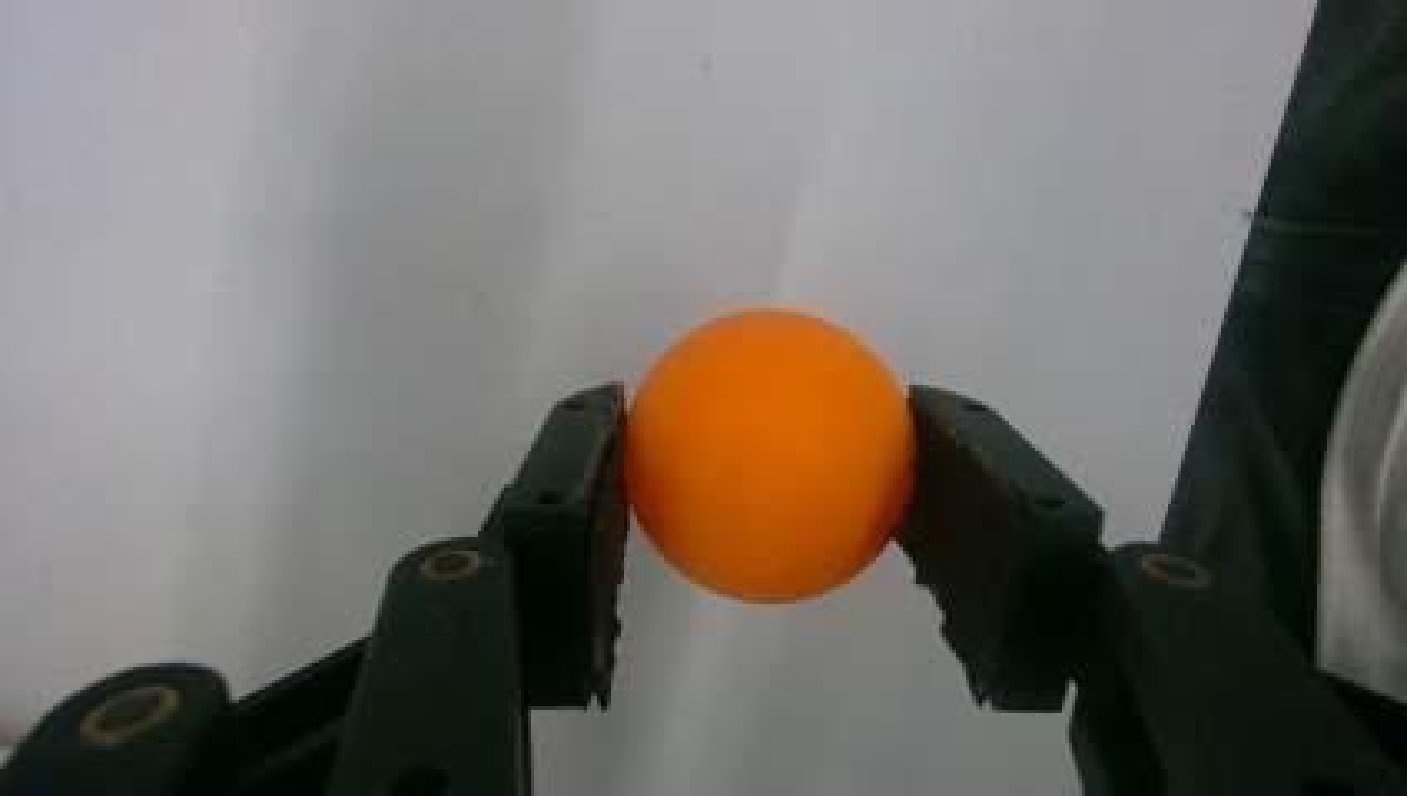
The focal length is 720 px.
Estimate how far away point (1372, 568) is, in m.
0.258
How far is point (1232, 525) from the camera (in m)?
0.283
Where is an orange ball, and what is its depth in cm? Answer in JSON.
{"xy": [768, 426], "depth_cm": 7.6}
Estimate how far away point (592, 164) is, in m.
0.166
